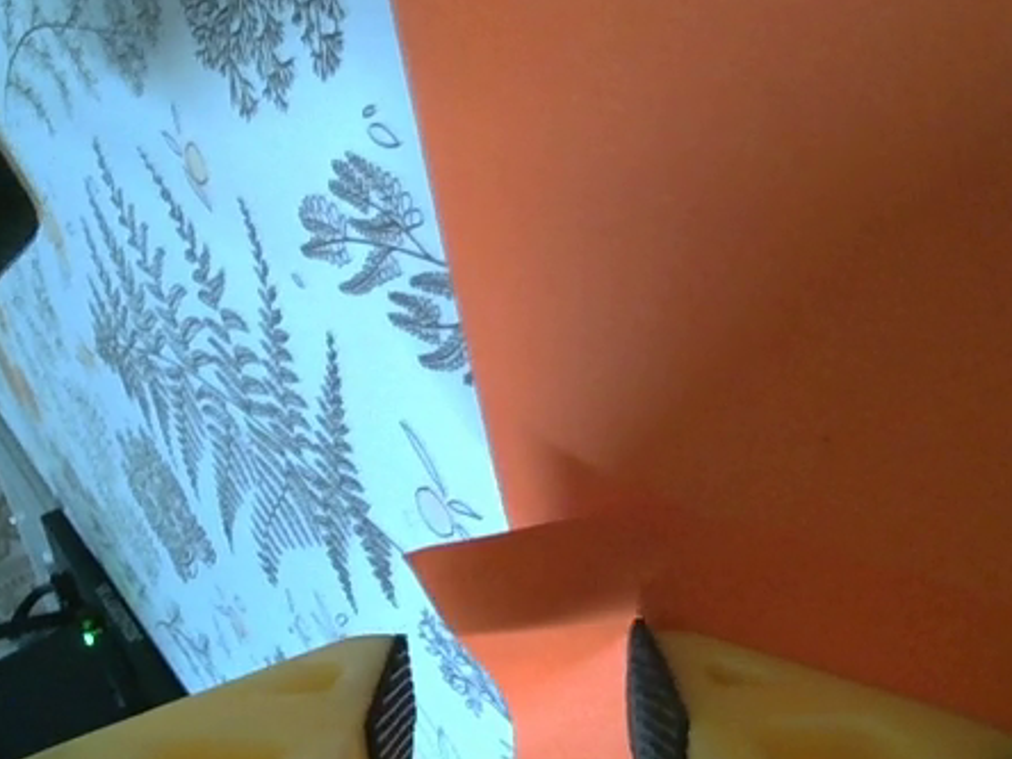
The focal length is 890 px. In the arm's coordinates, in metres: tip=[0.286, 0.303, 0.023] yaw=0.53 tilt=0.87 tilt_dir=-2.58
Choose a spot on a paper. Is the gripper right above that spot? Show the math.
Paper: at (541, 570)
Going straight down, the gripper lands at: (554, 651)
Error right in the image ≈ -0.003 m
Error up in the image ≈ 0.009 m
Image right, in the arm's axes = (cos(yaw), sin(yaw)) = (cos(0.53), sin(0.53)) = (0.863, 0.506)
Image up, in the arm's axes = (-sin(yaw), cos(yaw)) = (-0.506, 0.863)
Move = error right × image right + error up × image up = -0.003 × (0.863, 0.506) + 0.009 × (-0.506, 0.863) = (-0.007, 0.006) m
Target = tip + move = (0.286, 0.303) + (-0.007, 0.006) = (0.279, 0.309) m
Length of the move = √((-0.007)² + 0.006²) = 0.009 m
Lined up (within 0.02 m)? 0.009 < 0.02, so yes
